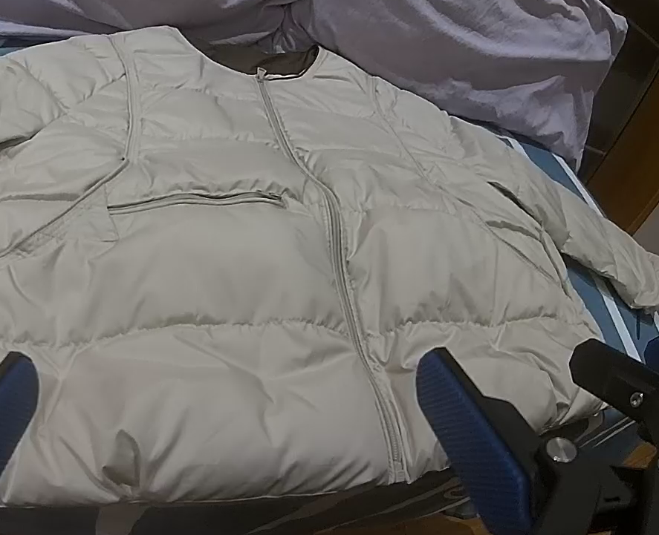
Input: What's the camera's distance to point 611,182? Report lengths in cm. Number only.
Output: 155.5
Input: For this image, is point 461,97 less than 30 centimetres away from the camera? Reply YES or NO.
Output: NO
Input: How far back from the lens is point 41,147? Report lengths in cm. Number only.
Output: 29.1
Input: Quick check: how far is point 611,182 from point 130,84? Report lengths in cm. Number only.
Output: 177.3
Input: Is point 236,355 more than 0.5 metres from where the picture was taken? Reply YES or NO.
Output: NO
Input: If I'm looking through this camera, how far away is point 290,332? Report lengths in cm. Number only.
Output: 25.5
